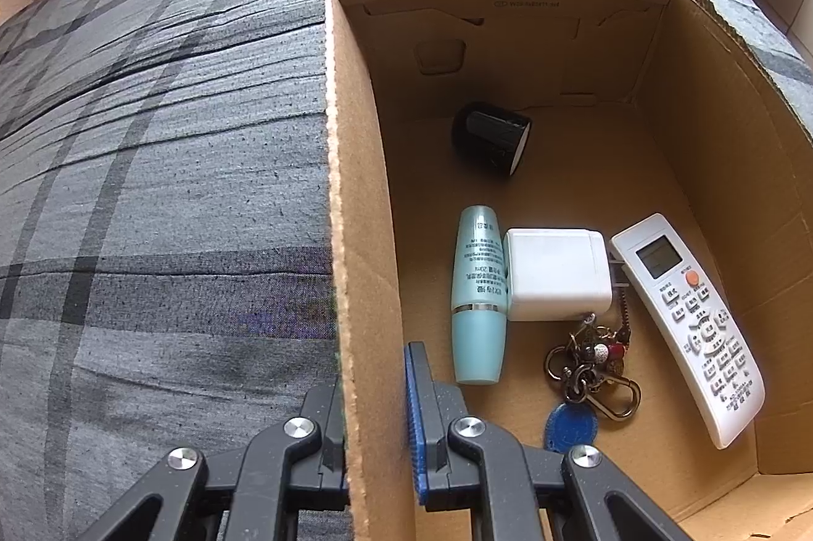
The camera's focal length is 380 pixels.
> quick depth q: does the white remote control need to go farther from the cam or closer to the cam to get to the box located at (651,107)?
farther
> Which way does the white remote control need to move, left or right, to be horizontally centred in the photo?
left
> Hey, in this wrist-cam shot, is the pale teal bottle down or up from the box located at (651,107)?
down
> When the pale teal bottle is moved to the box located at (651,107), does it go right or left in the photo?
right
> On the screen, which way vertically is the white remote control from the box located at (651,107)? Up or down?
down
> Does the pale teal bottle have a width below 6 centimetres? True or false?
true
